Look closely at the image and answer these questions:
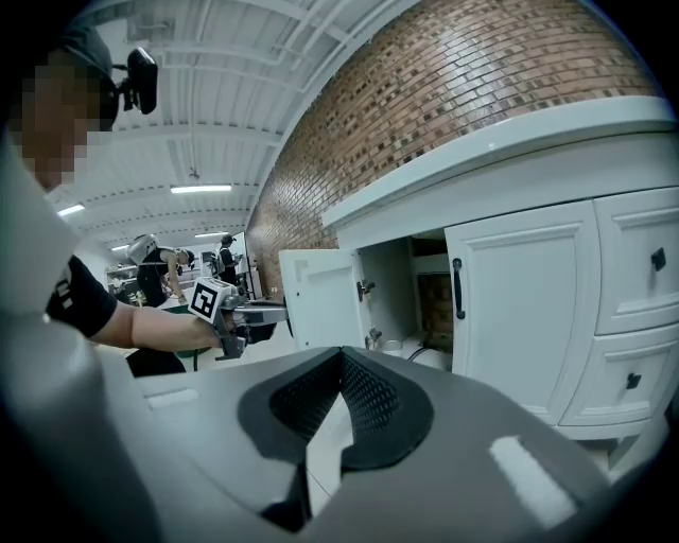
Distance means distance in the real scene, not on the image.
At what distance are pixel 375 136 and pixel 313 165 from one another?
0.806m

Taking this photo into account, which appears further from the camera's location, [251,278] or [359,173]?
[251,278]

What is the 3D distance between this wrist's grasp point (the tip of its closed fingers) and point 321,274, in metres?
0.288

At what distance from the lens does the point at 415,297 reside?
784 mm

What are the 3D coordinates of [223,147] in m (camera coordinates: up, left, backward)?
(2.109, 2.052, -2.020)

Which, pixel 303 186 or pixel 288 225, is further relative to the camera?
pixel 288 225

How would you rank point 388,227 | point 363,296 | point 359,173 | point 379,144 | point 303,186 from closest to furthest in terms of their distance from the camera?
point 388,227, point 363,296, point 379,144, point 359,173, point 303,186

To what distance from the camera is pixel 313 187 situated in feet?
4.926

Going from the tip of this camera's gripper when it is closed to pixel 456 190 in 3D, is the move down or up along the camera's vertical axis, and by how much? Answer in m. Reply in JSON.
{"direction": "up", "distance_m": 0.208}

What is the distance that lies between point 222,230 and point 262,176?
2.733m

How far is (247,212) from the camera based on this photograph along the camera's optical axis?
4.311 m

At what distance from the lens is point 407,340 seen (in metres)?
0.662

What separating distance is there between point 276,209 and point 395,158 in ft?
7.162

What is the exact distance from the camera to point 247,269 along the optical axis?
11.142 ft

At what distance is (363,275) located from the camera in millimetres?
515

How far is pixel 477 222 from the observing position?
0.239 m

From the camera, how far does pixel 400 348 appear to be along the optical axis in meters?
0.529

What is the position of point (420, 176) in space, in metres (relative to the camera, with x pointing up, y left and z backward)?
(0.182, -0.158, -0.273)

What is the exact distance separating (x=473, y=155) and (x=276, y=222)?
2696 mm

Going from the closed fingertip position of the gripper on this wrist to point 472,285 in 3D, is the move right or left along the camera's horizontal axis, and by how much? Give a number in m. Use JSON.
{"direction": "right", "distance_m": 0.265}

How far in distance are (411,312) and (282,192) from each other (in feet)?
7.539

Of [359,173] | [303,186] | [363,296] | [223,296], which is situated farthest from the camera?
[303,186]

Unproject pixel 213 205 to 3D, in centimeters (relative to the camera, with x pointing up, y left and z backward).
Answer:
(175.2, 351.0, -357.3)

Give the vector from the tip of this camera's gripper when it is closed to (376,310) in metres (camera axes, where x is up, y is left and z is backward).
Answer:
(-0.094, -0.131, -0.441)

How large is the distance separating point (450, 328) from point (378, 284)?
0.497 meters

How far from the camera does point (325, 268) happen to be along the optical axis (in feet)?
1.309

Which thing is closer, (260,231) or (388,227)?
(388,227)
